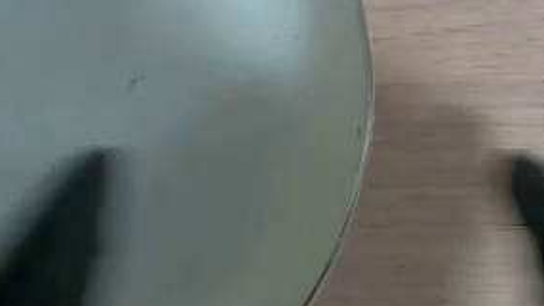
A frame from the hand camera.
the spot at pixel (447, 248) z distance from camera (inches): 6
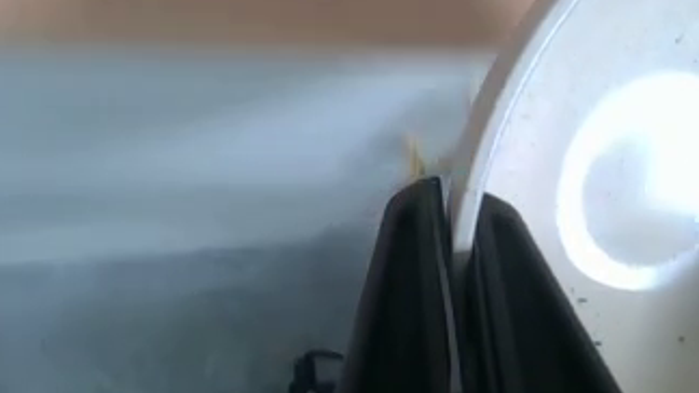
the spot at pixel (678, 68) z distance from camera (inches): 6
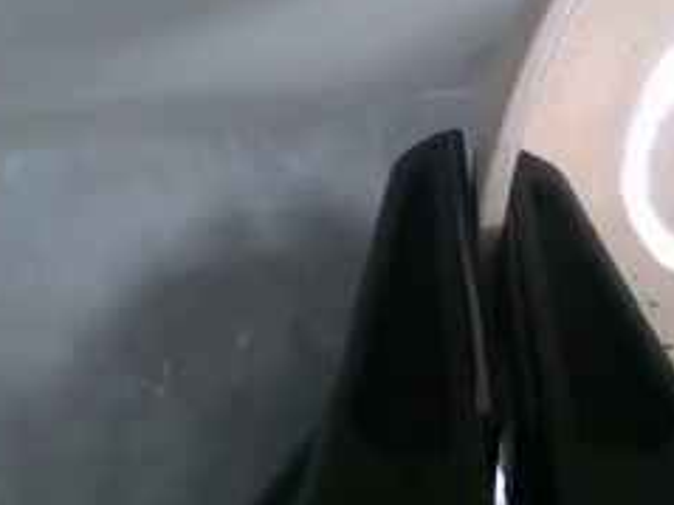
the spot at pixel (125, 444) z distance from camera (inches): 29
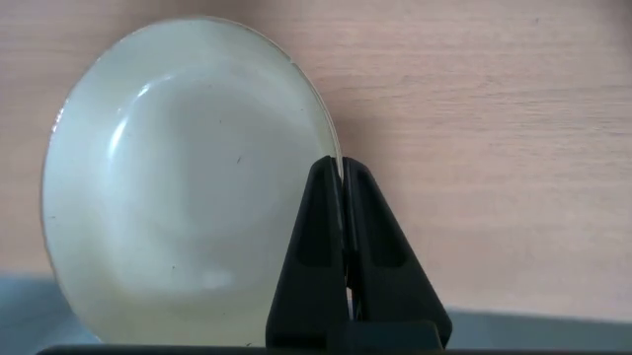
the spot at pixel (180, 90) z distance from camera (inches): 6
